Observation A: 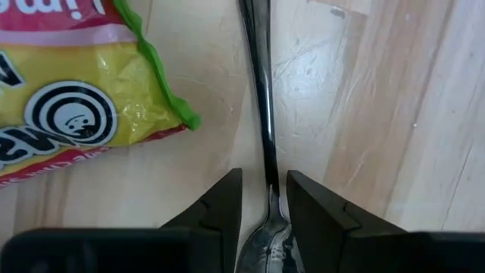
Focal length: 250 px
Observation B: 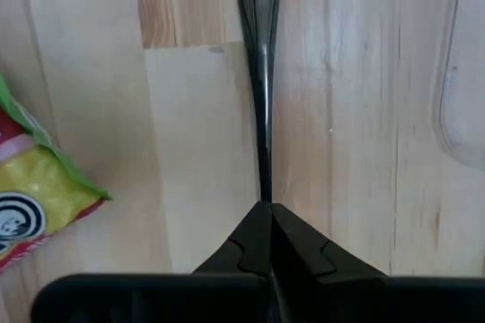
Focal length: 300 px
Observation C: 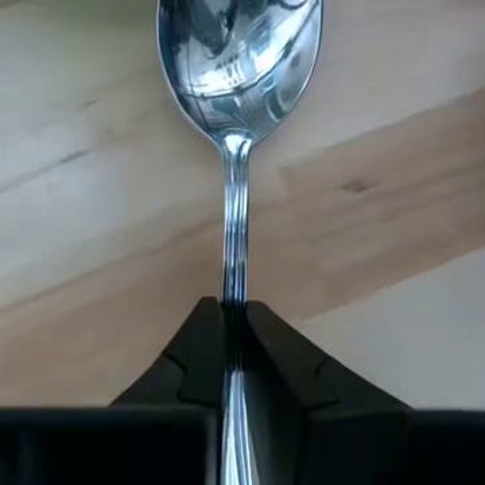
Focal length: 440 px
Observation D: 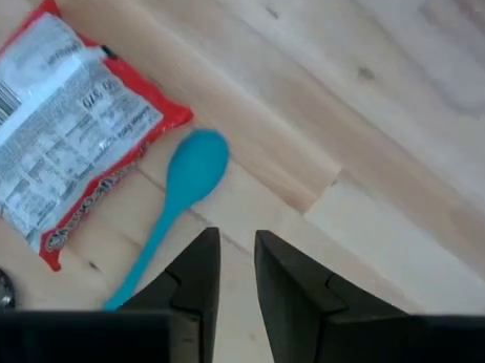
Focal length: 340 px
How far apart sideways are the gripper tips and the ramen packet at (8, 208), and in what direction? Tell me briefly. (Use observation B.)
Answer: Approximately 99 mm left.
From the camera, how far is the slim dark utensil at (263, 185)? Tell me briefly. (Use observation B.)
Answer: I'd say 136 mm.
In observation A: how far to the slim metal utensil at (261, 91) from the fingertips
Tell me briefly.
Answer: I'd put it at 38 mm.
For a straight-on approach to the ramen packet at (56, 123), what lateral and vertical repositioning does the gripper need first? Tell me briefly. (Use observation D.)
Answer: Jog 96 mm left and 21 mm up.
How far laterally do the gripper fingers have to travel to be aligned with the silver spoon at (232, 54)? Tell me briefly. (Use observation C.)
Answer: My estimate is 1 mm left.
